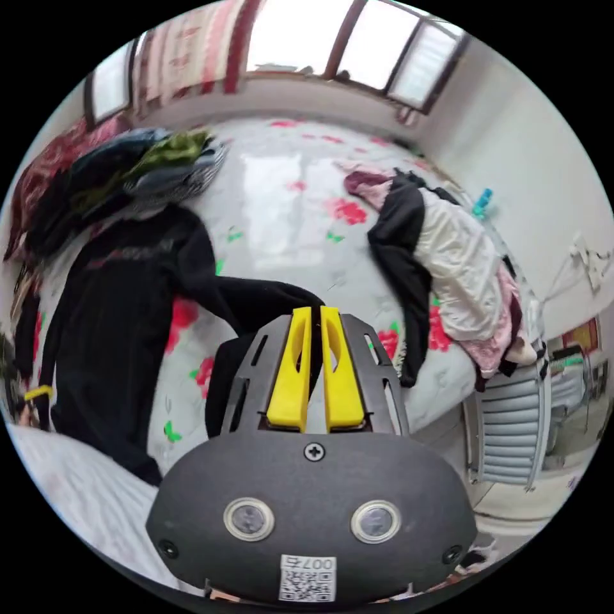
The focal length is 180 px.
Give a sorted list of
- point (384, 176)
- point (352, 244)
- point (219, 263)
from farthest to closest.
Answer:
point (384, 176) > point (352, 244) > point (219, 263)

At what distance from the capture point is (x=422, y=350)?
294mm

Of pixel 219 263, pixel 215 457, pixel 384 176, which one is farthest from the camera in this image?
pixel 384 176

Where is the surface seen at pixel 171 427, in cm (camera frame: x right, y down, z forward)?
(-20.5, 17.1, 18.8)

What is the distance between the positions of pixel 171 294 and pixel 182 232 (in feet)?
0.483

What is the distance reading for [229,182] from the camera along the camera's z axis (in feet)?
1.288

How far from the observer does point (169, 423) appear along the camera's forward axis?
190mm

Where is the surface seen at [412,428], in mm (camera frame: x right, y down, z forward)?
(194, 216, 261)

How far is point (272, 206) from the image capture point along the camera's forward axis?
0.377 metres

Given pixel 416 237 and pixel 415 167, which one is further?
pixel 415 167

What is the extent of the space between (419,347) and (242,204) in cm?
48.8

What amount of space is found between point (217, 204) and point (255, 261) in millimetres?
213

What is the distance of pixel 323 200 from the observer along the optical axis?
1.378 ft

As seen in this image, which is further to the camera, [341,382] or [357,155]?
[357,155]

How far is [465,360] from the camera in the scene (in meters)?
0.330

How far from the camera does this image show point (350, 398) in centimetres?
6.4

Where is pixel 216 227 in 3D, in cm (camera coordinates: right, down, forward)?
(-19.5, -18.2, 33.0)

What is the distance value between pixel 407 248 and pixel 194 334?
47.8 cm

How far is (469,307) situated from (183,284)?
58.9 cm

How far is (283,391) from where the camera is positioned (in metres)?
0.068

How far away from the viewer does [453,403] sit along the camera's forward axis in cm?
29.1

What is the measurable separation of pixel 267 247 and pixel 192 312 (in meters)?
0.181

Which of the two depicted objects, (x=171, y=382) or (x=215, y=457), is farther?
(x=171, y=382)
